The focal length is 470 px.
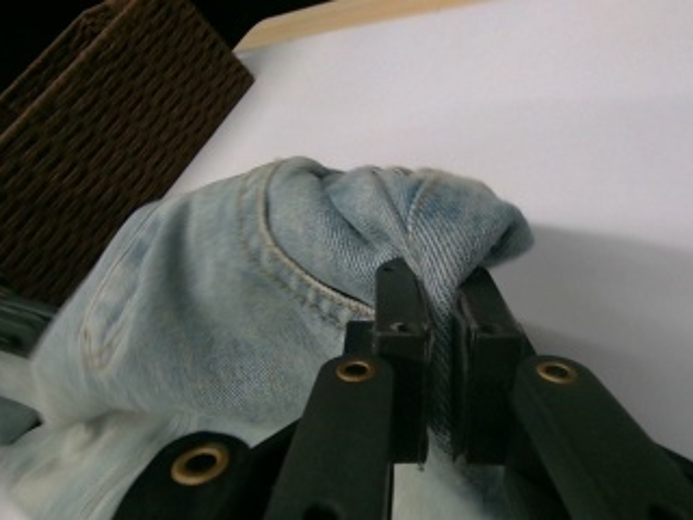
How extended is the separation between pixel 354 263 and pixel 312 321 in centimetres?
2.8

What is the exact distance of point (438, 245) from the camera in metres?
0.108

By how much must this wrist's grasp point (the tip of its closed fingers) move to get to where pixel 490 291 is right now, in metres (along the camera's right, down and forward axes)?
(0.012, -0.002, -0.017)

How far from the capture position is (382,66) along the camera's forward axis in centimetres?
36.3

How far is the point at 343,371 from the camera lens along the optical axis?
7.4cm

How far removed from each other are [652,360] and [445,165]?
0.489 ft

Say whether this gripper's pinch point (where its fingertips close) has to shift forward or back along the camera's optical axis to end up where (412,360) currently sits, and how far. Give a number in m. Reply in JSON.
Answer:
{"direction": "back", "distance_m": 0.032}

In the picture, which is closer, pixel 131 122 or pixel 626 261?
pixel 626 261

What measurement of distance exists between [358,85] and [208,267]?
246 mm

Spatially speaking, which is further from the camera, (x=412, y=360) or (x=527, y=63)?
(x=527, y=63)

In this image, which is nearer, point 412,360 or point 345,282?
point 412,360

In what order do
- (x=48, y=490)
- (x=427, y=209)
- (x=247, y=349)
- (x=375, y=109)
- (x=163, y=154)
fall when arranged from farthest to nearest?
1. (x=163, y=154)
2. (x=375, y=109)
3. (x=48, y=490)
4. (x=247, y=349)
5. (x=427, y=209)

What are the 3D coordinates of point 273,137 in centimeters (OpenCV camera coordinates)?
(-6.0, -10.3, 40.2)

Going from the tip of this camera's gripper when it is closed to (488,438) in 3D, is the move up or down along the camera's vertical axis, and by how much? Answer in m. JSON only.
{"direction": "down", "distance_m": 0.022}

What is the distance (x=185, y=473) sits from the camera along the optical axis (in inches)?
2.26

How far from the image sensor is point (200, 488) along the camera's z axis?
0.179 feet

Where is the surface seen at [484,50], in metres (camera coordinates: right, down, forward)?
(0.090, -0.136, 0.299)

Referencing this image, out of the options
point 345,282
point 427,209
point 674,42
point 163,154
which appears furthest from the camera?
point 163,154

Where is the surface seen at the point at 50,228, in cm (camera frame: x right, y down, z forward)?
(-24.4, -2.6, 40.6)

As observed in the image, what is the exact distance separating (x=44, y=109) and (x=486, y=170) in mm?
350

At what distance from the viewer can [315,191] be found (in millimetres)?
150

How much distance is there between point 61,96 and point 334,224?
357 millimetres

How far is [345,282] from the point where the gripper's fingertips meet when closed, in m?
0.030

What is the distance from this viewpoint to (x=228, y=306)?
17.0cm

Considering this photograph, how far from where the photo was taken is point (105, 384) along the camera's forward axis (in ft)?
0.650

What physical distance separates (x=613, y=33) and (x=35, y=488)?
0.402 m

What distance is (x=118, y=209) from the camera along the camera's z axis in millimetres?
435
